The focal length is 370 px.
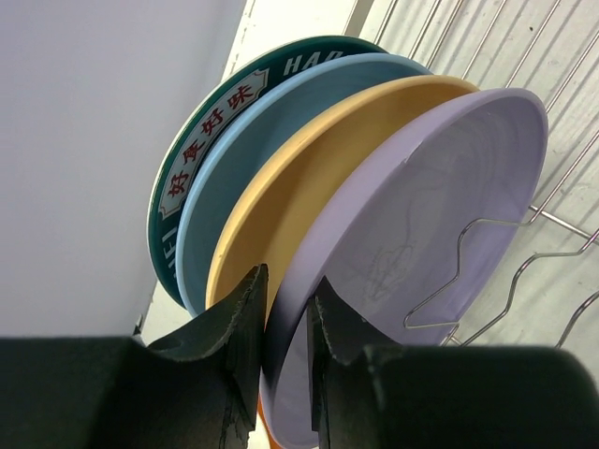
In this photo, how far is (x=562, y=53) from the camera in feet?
0.762

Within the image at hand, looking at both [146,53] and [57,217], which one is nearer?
[146,53]

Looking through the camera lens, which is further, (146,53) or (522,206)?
(146,53)

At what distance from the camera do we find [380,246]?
189mm

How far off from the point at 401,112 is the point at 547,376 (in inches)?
5.16

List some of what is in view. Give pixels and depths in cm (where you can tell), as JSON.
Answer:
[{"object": "patterned-rim plate", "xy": [201, 150], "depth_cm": 16.5}, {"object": "lavender plate", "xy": [440, 206]}, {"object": "blue plate", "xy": [253, 159], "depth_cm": 16.1}, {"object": "yellow plate", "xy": [309, 178]}]

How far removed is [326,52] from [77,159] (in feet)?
1.311

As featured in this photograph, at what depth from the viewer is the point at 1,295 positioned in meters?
0.485

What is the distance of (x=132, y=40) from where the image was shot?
0.408m

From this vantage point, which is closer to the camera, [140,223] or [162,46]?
[162,46]

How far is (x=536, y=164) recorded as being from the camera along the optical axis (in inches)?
7.50

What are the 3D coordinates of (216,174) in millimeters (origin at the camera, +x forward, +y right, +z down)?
(157, -38, -23)

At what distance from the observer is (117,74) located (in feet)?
1.373

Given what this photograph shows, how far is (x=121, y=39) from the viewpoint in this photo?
0.401m

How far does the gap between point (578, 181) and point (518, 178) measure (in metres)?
0.068

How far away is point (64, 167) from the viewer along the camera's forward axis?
44.1cm

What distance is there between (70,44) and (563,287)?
1.616 feet

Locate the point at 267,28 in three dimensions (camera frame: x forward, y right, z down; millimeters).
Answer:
(405, -43, -223)
